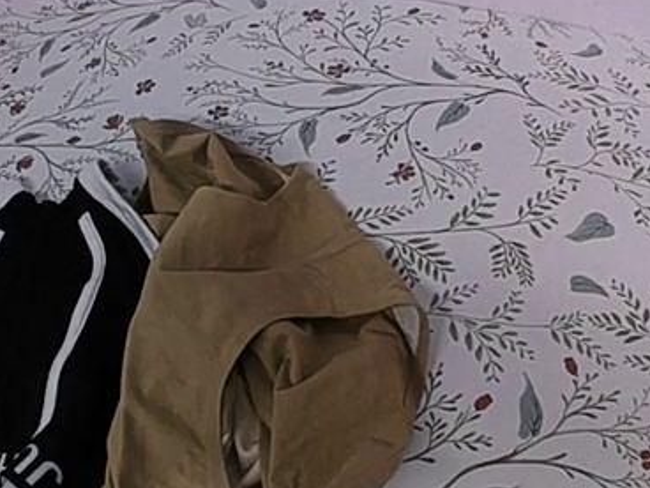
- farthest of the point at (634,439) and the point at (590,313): the point at (590,313)
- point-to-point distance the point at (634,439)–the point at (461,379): 94 millimetres
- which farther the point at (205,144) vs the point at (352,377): the point at (205,144)
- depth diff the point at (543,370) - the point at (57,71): -184 millimetres
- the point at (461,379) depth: 284 millimetres
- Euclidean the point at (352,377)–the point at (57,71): 378 millimetres
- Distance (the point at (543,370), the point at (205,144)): 216 millimetres
